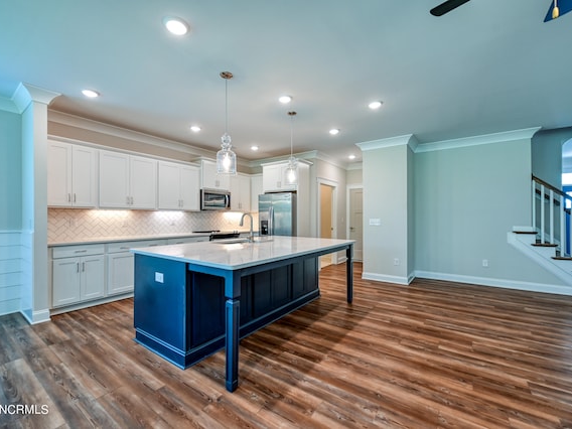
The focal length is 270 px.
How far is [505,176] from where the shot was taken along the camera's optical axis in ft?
15.6

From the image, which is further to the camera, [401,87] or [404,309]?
[404,309]

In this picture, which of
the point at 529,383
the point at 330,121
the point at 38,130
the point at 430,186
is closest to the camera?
the point at 529,383

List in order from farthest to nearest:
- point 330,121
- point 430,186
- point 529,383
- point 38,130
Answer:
point 430,186, point 330,121, point 38,130, point 529,383

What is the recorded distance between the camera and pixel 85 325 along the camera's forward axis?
118 inches

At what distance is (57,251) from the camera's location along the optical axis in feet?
10.8

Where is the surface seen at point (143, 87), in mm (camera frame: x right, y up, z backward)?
(-1609, 1434, -2975)

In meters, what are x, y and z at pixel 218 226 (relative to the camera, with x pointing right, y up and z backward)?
(-1.55, -0.26, -6.02)

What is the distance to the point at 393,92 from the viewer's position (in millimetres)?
3159

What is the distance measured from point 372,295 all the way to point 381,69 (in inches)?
125

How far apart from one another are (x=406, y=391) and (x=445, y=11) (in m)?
2.46

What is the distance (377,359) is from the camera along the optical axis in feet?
7.82

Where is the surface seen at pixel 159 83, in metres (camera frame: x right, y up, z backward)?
(-1.38, 1.43, -2.89)

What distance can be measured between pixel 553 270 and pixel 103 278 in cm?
691

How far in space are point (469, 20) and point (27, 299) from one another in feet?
17.3

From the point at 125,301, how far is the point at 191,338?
2.29 metres

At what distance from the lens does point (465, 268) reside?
5094mm

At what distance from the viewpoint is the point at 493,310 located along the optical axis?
3604 mm

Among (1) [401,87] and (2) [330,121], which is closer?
(1) [401,87]

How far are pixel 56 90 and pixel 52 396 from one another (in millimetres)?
3115

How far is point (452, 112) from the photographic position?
378cm

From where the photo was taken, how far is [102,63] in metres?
2.52

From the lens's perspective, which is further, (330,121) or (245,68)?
(330,121)
